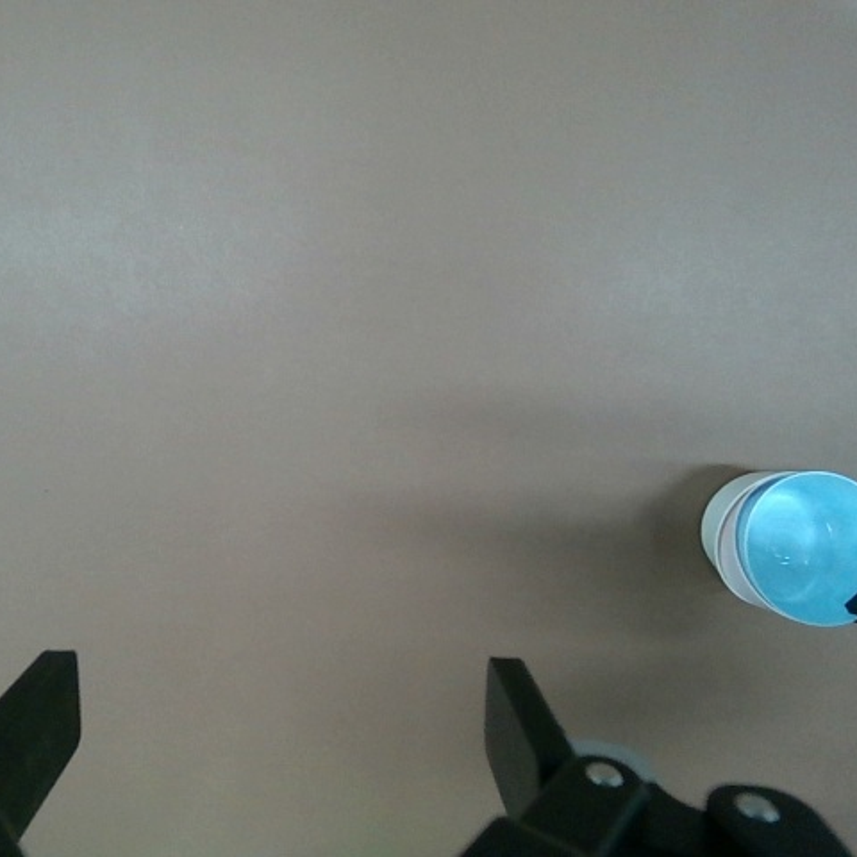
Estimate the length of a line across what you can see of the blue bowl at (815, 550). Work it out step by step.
True size ≈ 11.9 cm
Edge pixels: (814, 472), (814, 624)
Size in the image = 624 − 472 = 152 px
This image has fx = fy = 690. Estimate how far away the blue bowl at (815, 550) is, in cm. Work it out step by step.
Depth = focal length × true size ÷ size in the image = 690 × 11.9 ÷ 152 = 54.0 cm
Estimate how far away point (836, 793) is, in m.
0.648
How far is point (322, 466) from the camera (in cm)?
60.4
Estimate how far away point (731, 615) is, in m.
0.623
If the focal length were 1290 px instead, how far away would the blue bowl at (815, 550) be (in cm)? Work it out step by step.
Depth = focal length × true size ÷ size in the image = 1290 × 11.9 ÷ 152 = 101.0 cm
